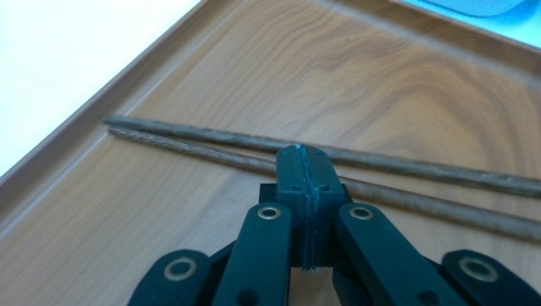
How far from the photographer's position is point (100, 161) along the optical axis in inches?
4.80

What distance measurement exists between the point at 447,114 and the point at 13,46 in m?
0.235

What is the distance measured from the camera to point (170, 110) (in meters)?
0.132

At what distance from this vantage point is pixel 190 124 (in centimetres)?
12.8

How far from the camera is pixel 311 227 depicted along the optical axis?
0.251 ft

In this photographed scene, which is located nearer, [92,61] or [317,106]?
[317,106]

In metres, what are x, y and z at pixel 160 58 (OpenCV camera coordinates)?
(-0.057, -0.048, 0.141)

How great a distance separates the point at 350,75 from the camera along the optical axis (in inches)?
5.37

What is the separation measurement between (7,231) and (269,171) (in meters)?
0.108

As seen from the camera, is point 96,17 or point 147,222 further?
point 96,17

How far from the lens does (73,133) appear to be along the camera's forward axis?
121 millimetres

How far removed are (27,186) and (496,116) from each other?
8.06 inches

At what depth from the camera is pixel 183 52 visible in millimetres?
146

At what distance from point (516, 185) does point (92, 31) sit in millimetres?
225

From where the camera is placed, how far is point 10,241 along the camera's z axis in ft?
0.357

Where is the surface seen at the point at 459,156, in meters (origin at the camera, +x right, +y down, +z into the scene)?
(0.080, 0.001, 0.116)

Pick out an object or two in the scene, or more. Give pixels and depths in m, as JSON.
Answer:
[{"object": "chopsticks", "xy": [192, 137], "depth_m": 0.125}]

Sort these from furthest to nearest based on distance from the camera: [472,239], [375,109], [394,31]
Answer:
1. [394,31]
2. [375,109]
3. [472,239]
